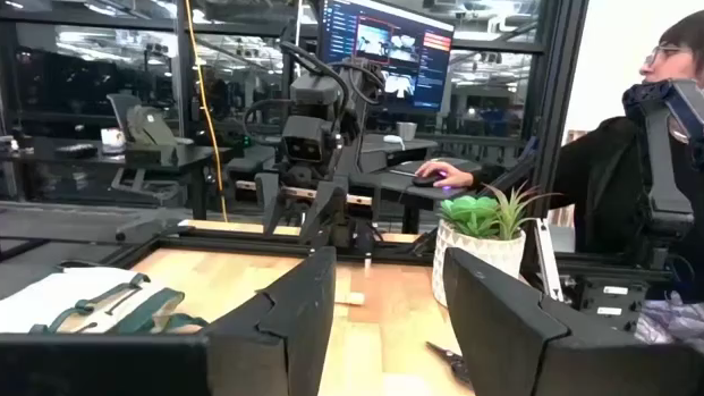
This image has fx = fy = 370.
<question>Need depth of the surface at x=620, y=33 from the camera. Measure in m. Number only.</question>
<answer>2.62</answer>
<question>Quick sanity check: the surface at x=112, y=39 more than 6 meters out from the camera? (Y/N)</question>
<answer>N</answer>
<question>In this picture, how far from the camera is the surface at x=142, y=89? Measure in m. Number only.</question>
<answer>3.51</answer>
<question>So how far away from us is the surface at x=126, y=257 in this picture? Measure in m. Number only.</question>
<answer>0.64</answer>
